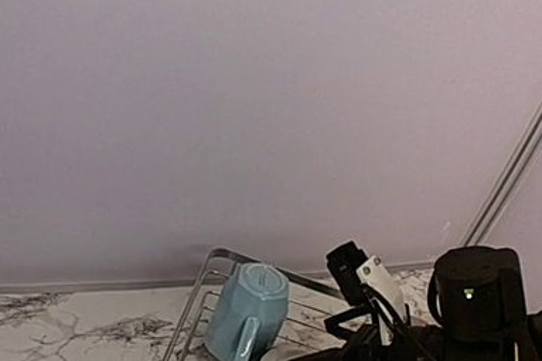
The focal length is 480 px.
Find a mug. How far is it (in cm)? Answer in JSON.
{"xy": [251, 309], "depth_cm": 50.0}
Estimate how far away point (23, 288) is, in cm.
55.3
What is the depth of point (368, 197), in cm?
77.2
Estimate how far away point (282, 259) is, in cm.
77.1
